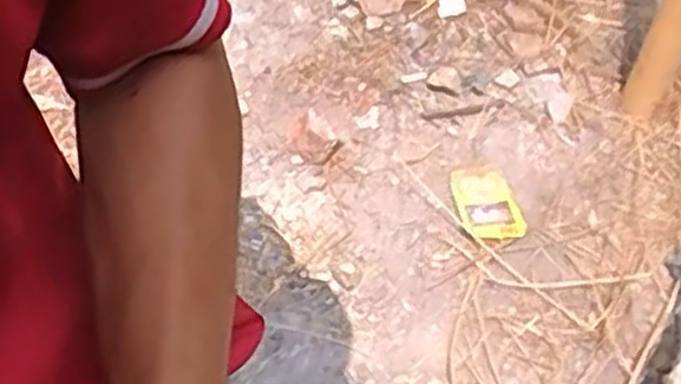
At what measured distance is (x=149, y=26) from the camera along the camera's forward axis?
365mm

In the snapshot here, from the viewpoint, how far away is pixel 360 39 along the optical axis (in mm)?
1174

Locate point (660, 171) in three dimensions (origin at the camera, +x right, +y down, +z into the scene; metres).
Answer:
(0.375, -0.023, 1.090)

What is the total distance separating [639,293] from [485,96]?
0.308 metres

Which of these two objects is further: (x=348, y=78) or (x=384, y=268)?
(x=348, y=78)

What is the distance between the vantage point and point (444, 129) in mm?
1100

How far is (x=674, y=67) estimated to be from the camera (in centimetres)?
114.9

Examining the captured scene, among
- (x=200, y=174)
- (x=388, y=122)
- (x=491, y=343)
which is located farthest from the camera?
(x=388, y=122)

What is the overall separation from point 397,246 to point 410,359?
0.467 feet

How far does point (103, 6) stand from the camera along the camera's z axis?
0.351 m

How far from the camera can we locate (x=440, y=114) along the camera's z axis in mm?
1115

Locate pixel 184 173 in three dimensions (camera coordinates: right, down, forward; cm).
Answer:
(-6.6, -0.8, 37.8)

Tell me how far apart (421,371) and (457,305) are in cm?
9.3

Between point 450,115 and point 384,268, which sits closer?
point 384,268

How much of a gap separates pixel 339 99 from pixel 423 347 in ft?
1.150

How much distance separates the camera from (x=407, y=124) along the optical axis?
1100 mm

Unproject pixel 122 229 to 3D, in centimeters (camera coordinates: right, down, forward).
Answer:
(-9.2, 1.6, 37.4)

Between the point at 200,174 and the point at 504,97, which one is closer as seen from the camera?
the point at 200,174

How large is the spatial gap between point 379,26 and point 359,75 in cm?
8.8

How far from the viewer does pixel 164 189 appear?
37.2 centimetres

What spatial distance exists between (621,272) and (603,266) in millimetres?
19

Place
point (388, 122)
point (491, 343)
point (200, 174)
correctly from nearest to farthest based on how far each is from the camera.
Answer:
point (200, 174)
point (491, 343)
point (388, 122)

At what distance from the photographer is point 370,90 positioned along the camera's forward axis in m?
1.120
